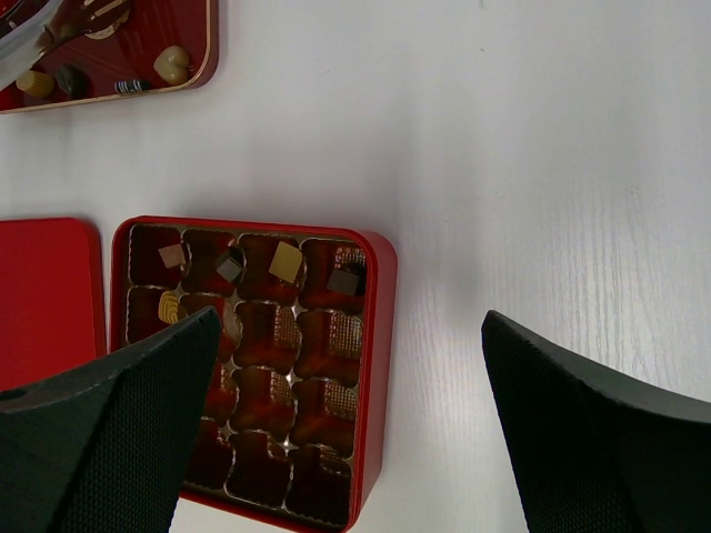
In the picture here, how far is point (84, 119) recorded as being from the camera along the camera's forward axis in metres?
0.37

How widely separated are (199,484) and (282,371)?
99 millimetres

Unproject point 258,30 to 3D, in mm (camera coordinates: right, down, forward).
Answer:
(-72, -171, 313)

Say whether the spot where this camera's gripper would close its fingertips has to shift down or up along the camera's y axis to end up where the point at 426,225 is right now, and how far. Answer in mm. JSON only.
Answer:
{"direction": "up", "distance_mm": 44}

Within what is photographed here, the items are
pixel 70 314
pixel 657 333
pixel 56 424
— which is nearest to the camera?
pixel 56 424

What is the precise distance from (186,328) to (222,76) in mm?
263

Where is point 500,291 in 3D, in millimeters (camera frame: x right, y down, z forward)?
(89, 16, 271)

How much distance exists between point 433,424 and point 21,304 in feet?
1.23

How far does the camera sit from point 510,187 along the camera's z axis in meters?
0.27

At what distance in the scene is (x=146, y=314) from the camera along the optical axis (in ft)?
1.01

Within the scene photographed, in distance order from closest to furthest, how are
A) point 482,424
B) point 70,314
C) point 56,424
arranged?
point 56,424 → point 482,424 → point 70,314

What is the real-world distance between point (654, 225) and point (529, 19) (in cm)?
14.2

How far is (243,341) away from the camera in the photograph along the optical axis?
284 mm

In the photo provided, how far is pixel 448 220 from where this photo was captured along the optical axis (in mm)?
279

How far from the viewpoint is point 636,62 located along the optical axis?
24.3 centimetres

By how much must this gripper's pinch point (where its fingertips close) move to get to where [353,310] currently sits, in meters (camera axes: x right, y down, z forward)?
(0.001, 0.009, 0.116)

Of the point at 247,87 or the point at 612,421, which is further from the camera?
the point at 247,87

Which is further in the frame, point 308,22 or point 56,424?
point 308,22

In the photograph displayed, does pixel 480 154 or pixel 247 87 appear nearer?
pixel 480 154

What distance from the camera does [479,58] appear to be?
0.880ft

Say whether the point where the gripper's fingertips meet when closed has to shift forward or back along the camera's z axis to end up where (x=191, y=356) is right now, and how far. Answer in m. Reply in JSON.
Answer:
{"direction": "back", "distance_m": 0.025}

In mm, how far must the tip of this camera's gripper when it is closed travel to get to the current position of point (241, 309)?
147

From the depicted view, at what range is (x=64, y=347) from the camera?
0.38 meters

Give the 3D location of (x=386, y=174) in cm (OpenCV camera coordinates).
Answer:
(1.9, -6.1, 28.9)

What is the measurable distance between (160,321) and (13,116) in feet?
0.83

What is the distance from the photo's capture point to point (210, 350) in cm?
14.0

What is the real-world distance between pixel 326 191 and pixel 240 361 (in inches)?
5.00
